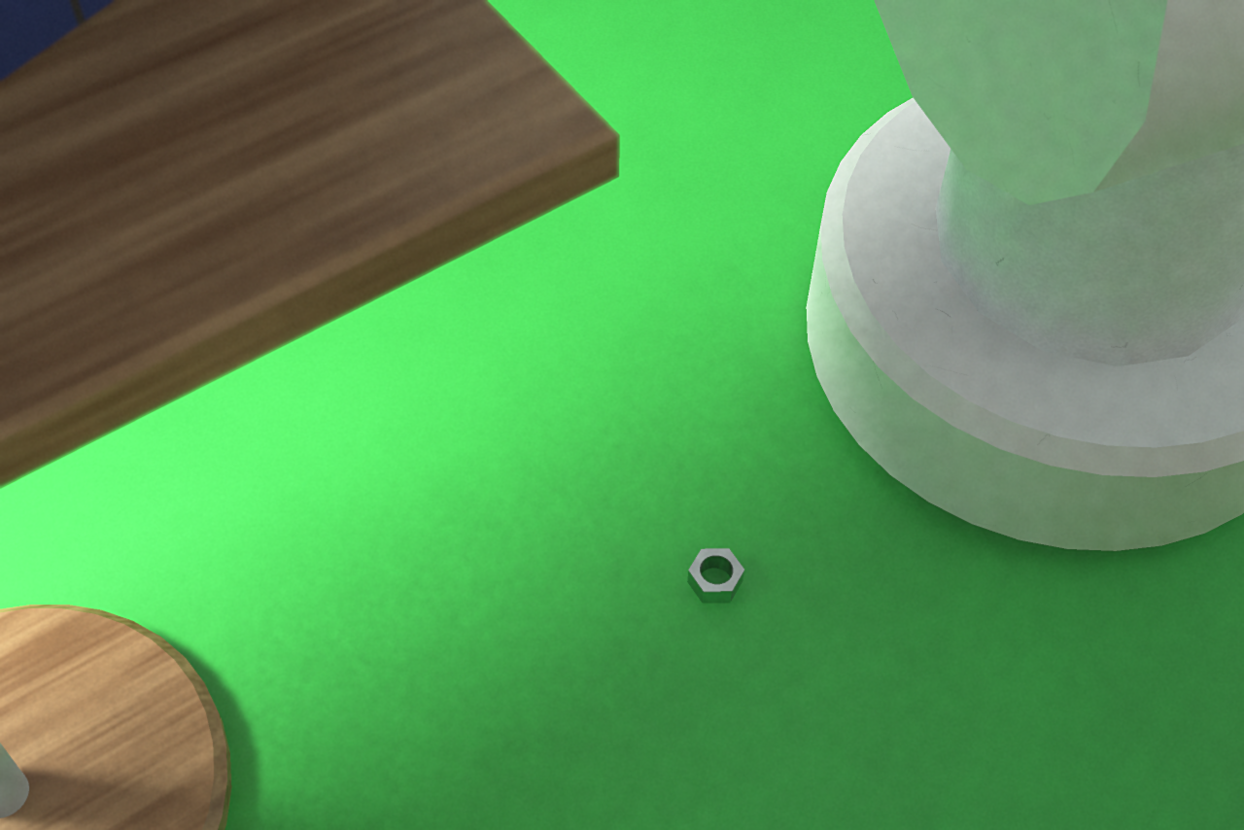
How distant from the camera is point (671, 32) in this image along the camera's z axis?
0.411 m

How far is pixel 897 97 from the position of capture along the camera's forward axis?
39.8cm

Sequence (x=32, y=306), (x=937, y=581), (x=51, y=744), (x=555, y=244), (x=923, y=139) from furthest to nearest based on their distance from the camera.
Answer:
(x=555, y=244) → (x=923, y=139) → (x=937, y=581) → (x=51, y=744) → (x=32, y=306)

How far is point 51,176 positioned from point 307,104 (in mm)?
26

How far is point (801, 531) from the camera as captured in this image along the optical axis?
323 millimetres

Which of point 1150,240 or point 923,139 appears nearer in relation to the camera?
point 1150,240

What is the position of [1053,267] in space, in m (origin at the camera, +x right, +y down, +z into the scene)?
(0.079, -0.027, 0.290)

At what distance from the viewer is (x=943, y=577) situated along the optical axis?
31.7 cm

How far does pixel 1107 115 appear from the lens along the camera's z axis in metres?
0.227

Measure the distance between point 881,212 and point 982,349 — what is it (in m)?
0.039

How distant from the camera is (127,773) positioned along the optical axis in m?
0.282

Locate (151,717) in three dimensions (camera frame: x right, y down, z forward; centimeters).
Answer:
(-8.6, 5.5, 28.8)

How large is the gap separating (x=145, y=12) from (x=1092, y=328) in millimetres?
193

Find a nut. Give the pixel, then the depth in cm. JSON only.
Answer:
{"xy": [715, 562], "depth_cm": 31.6}

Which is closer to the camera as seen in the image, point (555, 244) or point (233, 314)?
point (233, 314)

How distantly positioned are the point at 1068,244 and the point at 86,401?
195 millimetres

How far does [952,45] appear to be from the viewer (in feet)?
0.858

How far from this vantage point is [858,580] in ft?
1.039
